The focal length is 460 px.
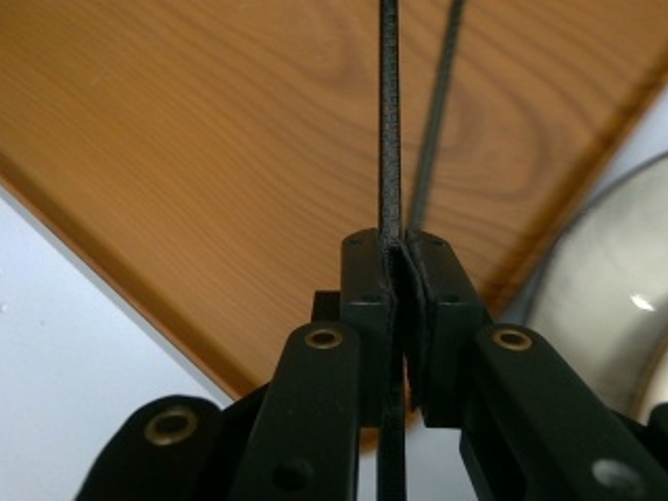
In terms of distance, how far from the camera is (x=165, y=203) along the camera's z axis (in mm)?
179

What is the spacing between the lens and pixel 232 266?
17.1 centimetres

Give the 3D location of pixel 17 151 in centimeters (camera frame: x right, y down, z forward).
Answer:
(-13.0, -4.1, 19.0)

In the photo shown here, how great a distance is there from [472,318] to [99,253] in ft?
0.49

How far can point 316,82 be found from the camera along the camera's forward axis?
0.18 m

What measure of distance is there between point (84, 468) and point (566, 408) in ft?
0.56

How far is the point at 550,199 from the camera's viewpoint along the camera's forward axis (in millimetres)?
164

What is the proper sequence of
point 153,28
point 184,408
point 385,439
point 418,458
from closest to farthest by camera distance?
1. point 184,408
2. point 385,439
3. point 418,458
4. point 153,28

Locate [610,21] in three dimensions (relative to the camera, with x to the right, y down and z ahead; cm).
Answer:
(11.2, -9.2, 17.7)

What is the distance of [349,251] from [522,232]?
94 mm

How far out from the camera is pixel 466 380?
0.07 m

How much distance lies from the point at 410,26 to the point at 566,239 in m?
0.11

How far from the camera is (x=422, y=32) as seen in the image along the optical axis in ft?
0.60

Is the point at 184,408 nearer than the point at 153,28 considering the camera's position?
Yes

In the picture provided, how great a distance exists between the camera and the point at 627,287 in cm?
14.9

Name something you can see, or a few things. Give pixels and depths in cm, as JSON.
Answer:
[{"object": "held chopstick", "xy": [389, 126], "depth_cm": 11.1}, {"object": "white plate", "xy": [641, 259], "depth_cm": 14.9}]

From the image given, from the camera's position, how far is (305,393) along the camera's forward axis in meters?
0.06

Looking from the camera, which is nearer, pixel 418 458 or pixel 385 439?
pixel 385 439
